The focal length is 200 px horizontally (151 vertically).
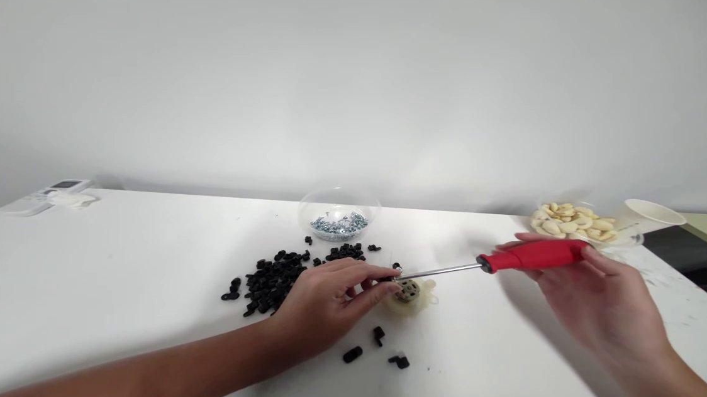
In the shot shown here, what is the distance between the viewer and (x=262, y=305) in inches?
10.42

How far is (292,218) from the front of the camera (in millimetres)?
381

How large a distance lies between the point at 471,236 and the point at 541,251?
147 millimetres

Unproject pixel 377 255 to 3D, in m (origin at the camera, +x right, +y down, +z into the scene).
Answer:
(0.039, 0.123, 0.331)

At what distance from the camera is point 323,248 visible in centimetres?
33.1

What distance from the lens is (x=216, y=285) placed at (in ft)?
0.92

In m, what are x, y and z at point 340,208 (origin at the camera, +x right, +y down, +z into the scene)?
(-0.025, 0.026, 0.403)

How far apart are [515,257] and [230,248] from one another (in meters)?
0.39

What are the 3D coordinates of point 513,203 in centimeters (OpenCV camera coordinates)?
(40.8, 1.6, 50.4)

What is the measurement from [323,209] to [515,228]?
37.7 centimetres

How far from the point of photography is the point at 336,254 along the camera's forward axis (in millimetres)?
323

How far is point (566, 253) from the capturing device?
0.701ft

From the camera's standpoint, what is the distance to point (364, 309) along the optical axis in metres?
0.21

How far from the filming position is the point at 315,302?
0.642 feet

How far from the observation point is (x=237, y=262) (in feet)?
1.01
